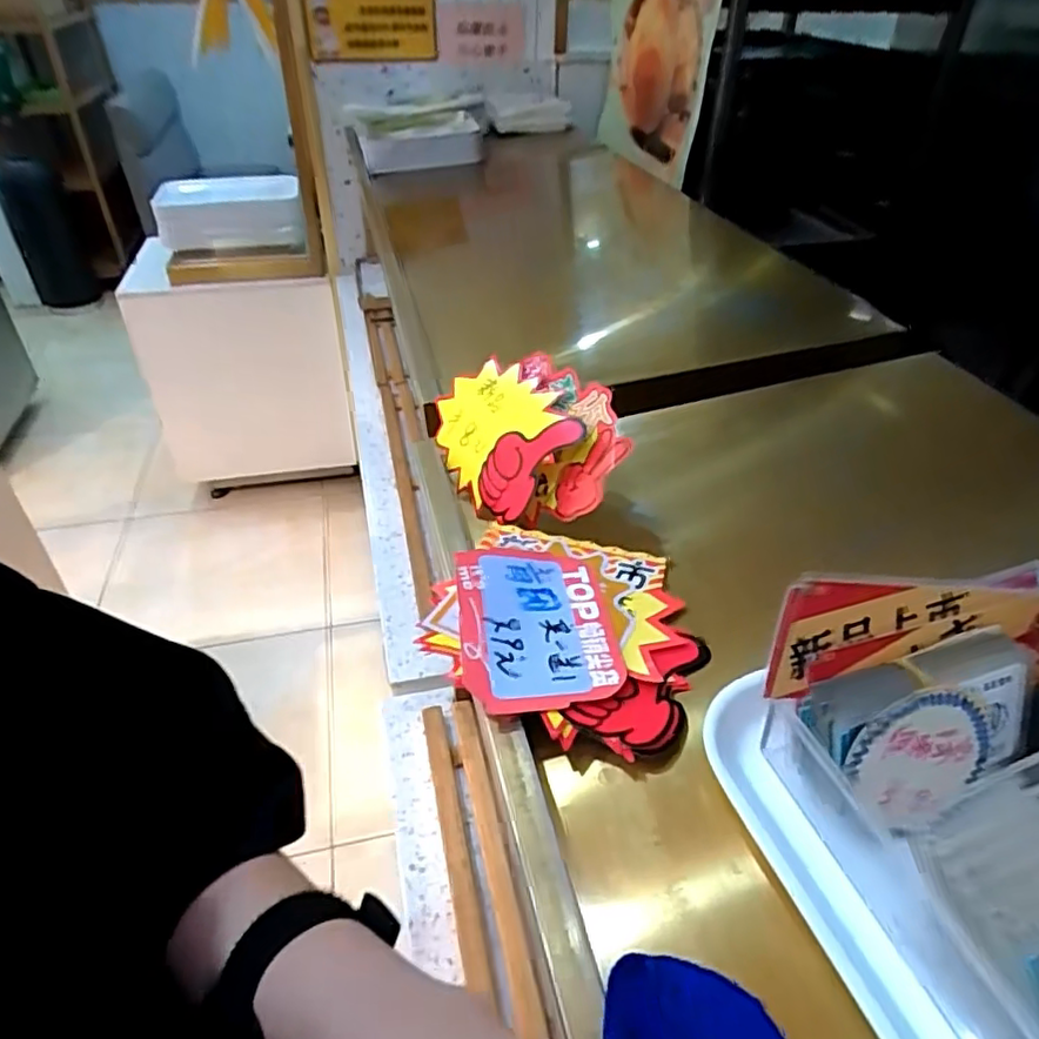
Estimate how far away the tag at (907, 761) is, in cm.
31.2
